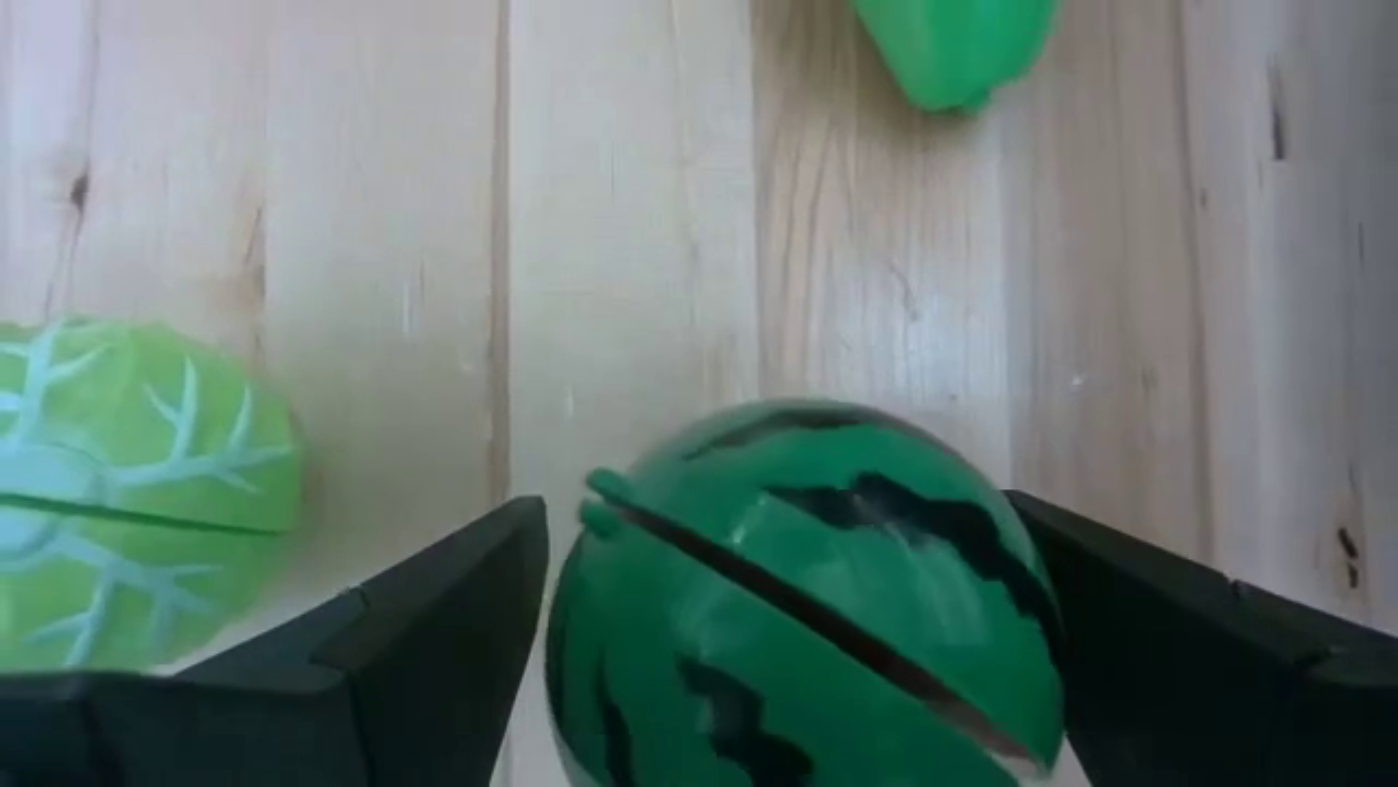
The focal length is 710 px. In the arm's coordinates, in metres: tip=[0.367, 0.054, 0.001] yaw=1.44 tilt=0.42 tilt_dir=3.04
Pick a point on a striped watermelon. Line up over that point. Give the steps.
Striped watermelon: pixel (798, 602)
Going straight down, the gripper lands at: (770, 518)
Gap right in the picture ≈ -0.002 m
Gap up in the picture ≈ -0.003 m
Picture right, in the arm's axes = (cos(yaw), sin(yaw)) = (cos(1.44), sin(1.44)) = (0.130, 0.991)
Picture up, in the arm's axes = (-sin(yaw), cos(yaw)) = (-0.991, 0.130)
Move = gap right × picture right + gap up × picture up = -0.002 × (0.130, 0.991) + (-0.003) × (-0.991, 0.130) = (0.003, -0.002) m
Target = tip + move = (0.367, 0.054) + (0.003, -0.002) = (0.370, 0.052) m
Length of the move = √(0.003² + (-0.002)²) = 0.004 m
Lined up before the move (within 0.02 m)? 0.004 < 0.02, so yes
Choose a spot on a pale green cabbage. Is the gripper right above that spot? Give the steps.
Pale green cabbage: pixel (110, 492)
Going straight down, the gripper lands at: (770, 518)
Gap right in the picture ≈ -0.079 m
Gap up in the picture ≈ 0.006 m
Picture right, in the arm's axes = (cos(yaw), sin(yaw)) = (cos(1.44), sin(1.44)) = (0.130, 0.991)
Picture up, in the arm's axes = (-sin(yaw), cos(yaw)) = (-0.991, 0.130)
Move = gap right × picture right + gap up × picture up = -0.079 × (0.130, 0.991) + 0.006 × (-0.991, 0.130) = (-0.016, -0.078) m
Target = tip + move = (0.367, 0.054) + (-0.016, -0.078) = (0.351, -0.024) m
Length of the move = √((-0.016)² + (-0.078)²) = 0.080 m
Lined up (within 0.02 m)? 0.080 ≥ 0.02, so no
